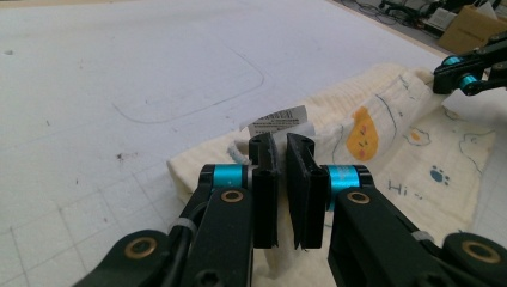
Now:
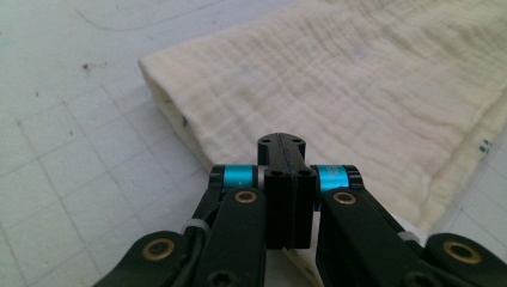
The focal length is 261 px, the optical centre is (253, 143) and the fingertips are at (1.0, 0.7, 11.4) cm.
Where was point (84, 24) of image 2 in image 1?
[119, 117]
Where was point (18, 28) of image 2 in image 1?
[64, 120]
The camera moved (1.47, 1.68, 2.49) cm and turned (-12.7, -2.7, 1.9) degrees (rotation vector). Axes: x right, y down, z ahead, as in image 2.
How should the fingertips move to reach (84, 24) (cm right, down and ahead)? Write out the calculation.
Match in image 1: (119, 117)
Lens distortion: small
With the camera's turn undone = (119, 117) rotated by (12.7, 2.7, -1.9) degrees = (127, 62)
Shift in x = 127 − 84 = 43 px
Pixels from centre = 127 − 253 = -126 px
Depth = (focal length × move right − pixels from centre × move ahead) ÷ shift = (261 × 1.47 − (-126) × 2.49) ÷ 43 = (383.67 − (-313.74)) ÷ 43 = 697.41 ÷ 43 = 16.2 cm
Right of the camera ≈ -10.7 cm
Down from the camera ≈ -7.5 cm
Offset = (right, down, depth) − fingertips = (-10.7, -7.5, 16.2) − (1.0, 0.7, 11.4) = (-11.7, -8.2, 4.8) cm
If I closed now, would that point be between the fingertips? no
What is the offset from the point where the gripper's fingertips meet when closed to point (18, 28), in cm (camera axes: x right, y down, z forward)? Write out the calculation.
Match in image 1: (64, 120)
Lens distortion: small
With the camera's turn undone = (64, 120) rotated by (12.7, 2.7, -1.9) degrees = (73, 68)
Shift in x = 73 − 18 = 55 px
Pixels from centre = 73 − 253 = -180 px
Depth = (focal length × move right − pixels from centre × move ahead) ÷ shift = (261 × 1.47 − (-180) × 2.49) ÷ 55 = (383.67 − (-448.2)) ÷ 55 = 831.87 ÷ 55 = 15.1 cm
Right of the camera ≈ -13.7 cm
Down from the camera ≈ -6.8 cm
Offset = (right, down, depth) − fingertips = (-13.7, -6.8, 15.1) − (1.0, 0.7, 11.4) = (-14.7, -7.5, 3.7) cm
If I closed now, would that point be between the fingertips? no
